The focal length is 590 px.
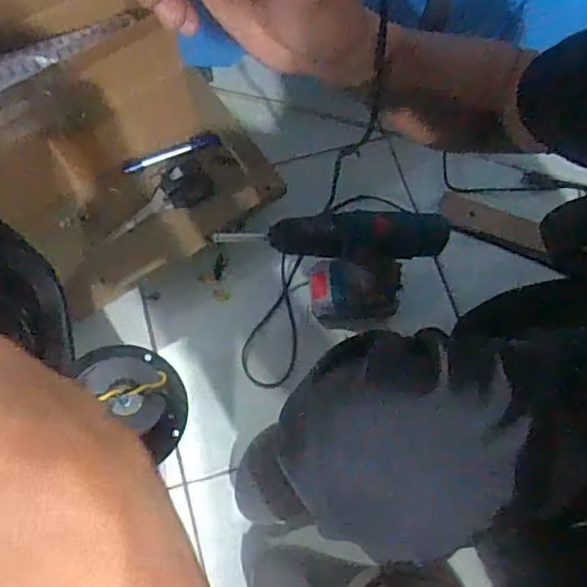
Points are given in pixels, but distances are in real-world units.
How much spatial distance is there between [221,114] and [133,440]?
0.69 metres

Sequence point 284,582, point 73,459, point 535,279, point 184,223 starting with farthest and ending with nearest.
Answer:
point 535,279 > point 184,223 > point 284,582 > point 73,459

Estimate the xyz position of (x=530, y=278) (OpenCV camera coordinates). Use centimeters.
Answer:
(33.4, -2.1, 83.8)

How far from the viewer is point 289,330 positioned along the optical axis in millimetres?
805

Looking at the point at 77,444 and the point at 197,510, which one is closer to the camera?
the point at 77,444

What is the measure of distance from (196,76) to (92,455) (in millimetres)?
666

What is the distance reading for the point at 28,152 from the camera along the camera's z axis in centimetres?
66.8

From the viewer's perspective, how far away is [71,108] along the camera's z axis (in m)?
0.65

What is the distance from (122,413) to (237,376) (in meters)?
0.38

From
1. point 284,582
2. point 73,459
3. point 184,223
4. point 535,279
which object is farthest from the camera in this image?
point 535,279

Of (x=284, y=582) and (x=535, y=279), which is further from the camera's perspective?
(x=535, y=279)

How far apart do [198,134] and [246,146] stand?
0.07 m

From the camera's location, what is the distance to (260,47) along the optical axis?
295mm

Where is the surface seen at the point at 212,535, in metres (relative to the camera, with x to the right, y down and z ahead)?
(-0.099, 0.294, 0.720)

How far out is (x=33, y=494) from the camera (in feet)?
0.43

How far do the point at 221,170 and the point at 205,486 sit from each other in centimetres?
40.3

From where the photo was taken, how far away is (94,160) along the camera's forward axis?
0.73 m

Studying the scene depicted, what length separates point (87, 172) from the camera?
0.73 m

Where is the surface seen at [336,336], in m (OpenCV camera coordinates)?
(0.058, 0.058, 0.813)

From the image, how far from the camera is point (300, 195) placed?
2.630 feet

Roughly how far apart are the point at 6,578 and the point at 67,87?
1.937ft

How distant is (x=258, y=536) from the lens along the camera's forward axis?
715 millimetres

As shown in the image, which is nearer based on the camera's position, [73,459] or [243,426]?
[73,459]
